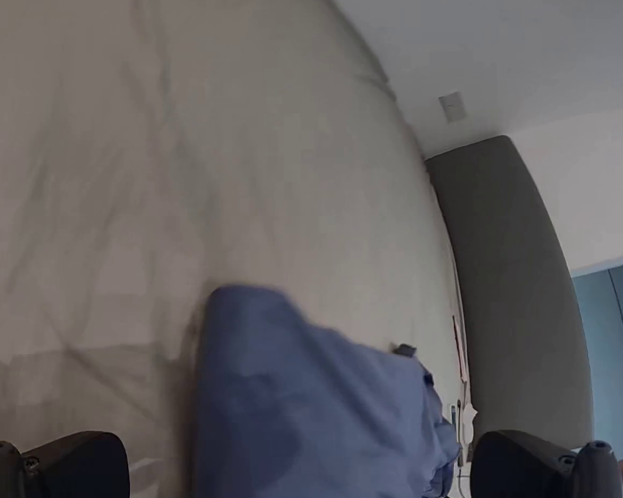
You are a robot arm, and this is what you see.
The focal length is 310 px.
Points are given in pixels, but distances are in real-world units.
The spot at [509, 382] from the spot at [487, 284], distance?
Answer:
It's about 16.0 inches.
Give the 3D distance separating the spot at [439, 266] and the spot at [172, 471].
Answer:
Roughly 35.7 inches.
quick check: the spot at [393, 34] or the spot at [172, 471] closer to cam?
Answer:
Should be the spot at [172, 471].
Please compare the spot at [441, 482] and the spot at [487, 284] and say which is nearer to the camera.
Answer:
The spot at [441, 482] is closest.
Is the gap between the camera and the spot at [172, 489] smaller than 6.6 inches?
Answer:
Yes.
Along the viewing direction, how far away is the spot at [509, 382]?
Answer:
35.7 inches or so.
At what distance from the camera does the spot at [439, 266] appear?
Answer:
Estimated at 34.7 inches.
